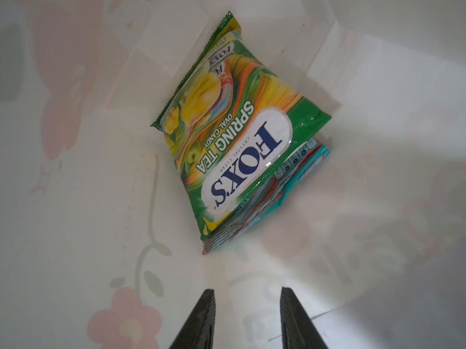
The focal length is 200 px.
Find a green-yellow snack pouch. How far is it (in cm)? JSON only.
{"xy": [238, 124], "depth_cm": 17.0}
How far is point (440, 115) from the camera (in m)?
0.138
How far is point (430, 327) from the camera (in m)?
0.131
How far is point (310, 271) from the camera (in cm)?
17.6
